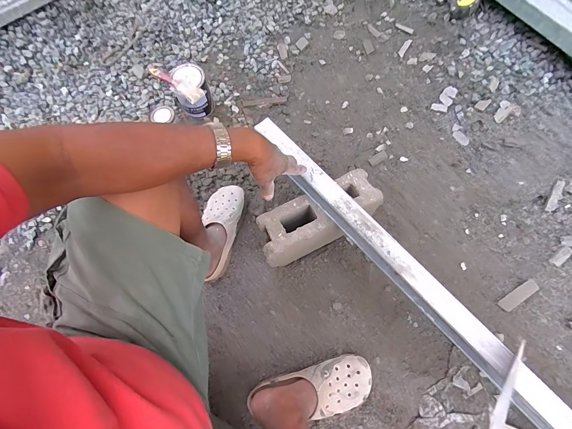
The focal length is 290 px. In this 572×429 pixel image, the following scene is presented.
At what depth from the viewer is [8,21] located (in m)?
1.180

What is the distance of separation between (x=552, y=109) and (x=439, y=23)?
0.445 m

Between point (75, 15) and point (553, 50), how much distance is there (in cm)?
170.4

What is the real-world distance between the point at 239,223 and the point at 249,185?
0.423 feet

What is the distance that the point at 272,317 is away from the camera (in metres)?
0.764

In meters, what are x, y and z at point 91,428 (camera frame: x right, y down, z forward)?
(-0.144, 0.159, 0.217)

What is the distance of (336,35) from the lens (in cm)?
107.4

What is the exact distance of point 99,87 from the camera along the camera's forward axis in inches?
42.51

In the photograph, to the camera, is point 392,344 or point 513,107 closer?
point 392,344

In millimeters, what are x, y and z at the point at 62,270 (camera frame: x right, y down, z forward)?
(-305, 76, 399)

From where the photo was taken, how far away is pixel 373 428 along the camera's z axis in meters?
0.670

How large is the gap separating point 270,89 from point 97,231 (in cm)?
80.9

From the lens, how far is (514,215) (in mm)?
835

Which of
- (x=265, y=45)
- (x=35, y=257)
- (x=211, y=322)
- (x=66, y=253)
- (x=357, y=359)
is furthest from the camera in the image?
(x=265, y=45)

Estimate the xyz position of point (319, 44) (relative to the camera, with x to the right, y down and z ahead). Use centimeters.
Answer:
(12.4, -62.1, 107.1)

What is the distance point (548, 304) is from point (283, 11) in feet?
4.218

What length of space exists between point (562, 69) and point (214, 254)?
1.172 metres

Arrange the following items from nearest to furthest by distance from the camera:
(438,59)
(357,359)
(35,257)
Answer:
(357,359) < (35,257) < (438,59)

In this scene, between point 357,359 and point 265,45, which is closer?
point 357,359

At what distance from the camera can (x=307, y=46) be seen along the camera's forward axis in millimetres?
1070

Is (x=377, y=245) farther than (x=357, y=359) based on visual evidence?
No

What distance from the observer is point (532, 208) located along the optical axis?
836 millimetres

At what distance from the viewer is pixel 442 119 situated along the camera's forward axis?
2.999 feet
